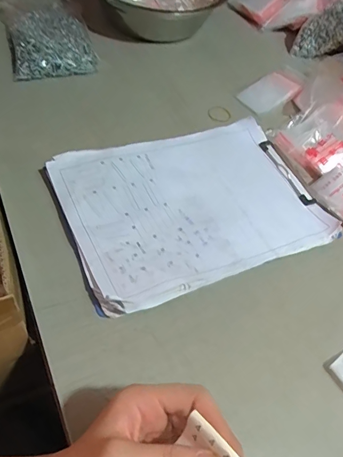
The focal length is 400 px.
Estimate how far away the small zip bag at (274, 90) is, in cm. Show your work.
Endpoints: (247, 107), (300, 74)
Physical span ≈ 9.7 cm
Span in pixels = sqrt((300 - 247)^2 + (107 - 74)^2) = 62 px
Depth = focal length * physical span / span in pixels = 400 * 9.7 / 62 = 62.6 cm
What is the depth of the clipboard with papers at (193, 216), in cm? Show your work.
Endpoints: (100, 307), (338, 220)
Physical span ≈ 30.3 cm
Span in pixels = sqrt((338 - 100)^2 + (307 - 220)^2) = 253 px
Depth = focal length * physical span / span in pixels = 400 * 30.3 / 253 = 47.9 cm
